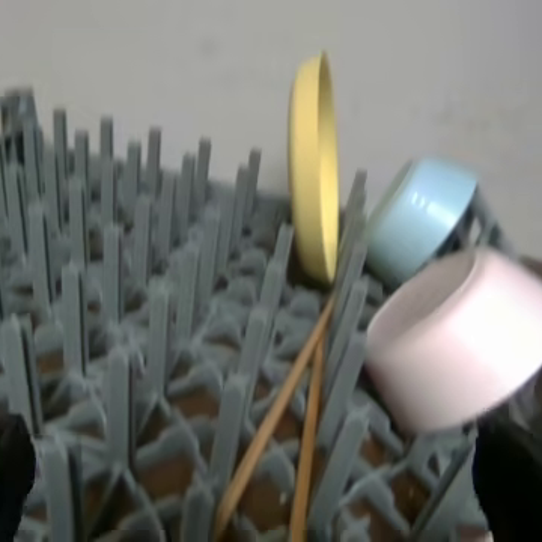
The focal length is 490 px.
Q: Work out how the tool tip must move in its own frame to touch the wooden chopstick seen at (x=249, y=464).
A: Right by 0.1 cm, then down by 12.5 cm, then forward by 10.9 cm.
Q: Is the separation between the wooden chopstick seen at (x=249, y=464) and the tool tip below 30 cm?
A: Yes.
